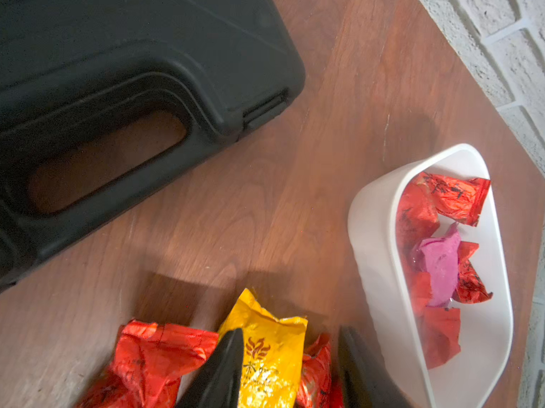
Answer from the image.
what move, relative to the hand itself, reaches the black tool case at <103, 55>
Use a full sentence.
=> Seen from the gripper's frame, the fingertips reach the black tool case at <103, 55> by moving 0.080 m to the left, 0.094 m up and 0.053 m forward.
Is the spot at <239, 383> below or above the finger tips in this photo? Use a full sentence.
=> In the photo, the spot at <239, 383> is below the finger tips.
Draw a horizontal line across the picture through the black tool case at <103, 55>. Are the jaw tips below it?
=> Yes.
